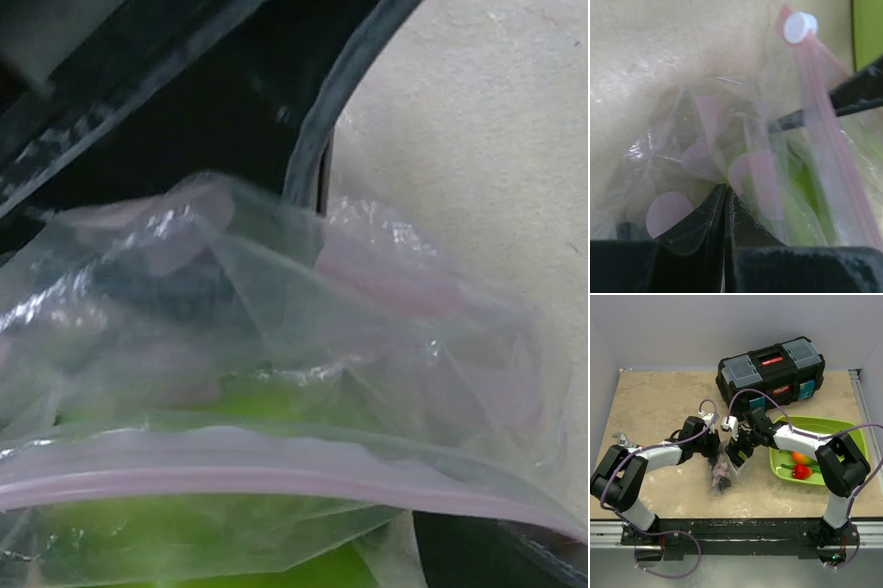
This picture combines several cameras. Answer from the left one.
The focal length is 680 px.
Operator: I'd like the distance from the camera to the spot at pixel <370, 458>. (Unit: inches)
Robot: 4 in
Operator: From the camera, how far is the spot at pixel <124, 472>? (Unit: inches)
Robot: 3 in
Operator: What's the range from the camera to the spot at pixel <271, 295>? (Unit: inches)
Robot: 4 in
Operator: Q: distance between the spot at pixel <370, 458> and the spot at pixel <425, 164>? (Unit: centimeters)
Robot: 12 cm
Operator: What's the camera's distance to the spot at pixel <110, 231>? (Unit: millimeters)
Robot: 101 mm
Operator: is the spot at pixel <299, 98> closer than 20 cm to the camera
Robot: Yep
